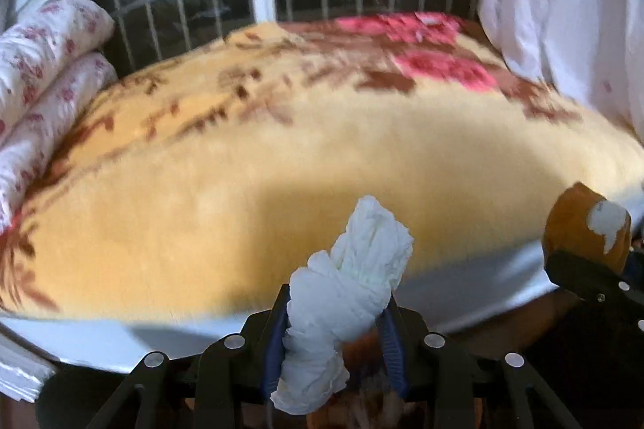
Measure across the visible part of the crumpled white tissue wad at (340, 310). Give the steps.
True size: about 3.4 cm
Opposite edges: (289, 284), (372, 327)
Size in pixels = sqrt((372 - 289)^2 + (327 - 284)^2) = 93 px
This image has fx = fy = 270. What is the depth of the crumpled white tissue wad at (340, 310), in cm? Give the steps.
Depth = focal length * true size / size in pixels = 270 * 3.4 / 93 = 9.9 cm
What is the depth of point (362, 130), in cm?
22.5
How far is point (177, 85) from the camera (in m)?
0.371
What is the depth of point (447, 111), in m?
0.280
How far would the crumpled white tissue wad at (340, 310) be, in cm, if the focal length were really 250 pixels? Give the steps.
Depth = focal length * true size / size in pixels = 250 * 3.4 / 93 = 9.1 cm
